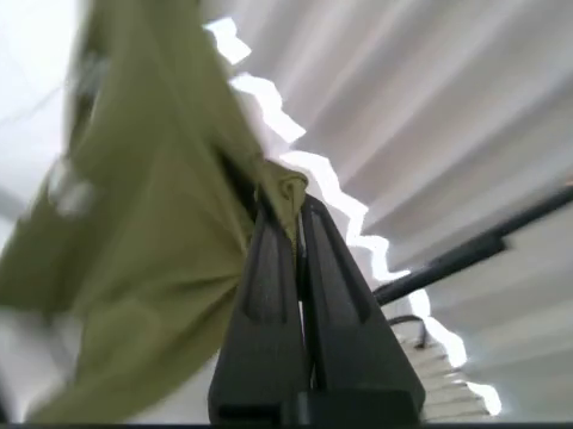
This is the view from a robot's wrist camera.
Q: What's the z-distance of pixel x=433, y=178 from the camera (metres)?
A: 1.246
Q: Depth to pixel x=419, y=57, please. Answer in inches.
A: 46.3
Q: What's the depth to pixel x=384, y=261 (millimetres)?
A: 1490
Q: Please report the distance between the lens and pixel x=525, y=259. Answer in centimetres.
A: 116.1
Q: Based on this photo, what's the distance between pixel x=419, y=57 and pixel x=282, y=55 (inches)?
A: 21.7
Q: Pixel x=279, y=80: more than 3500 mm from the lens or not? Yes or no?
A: no
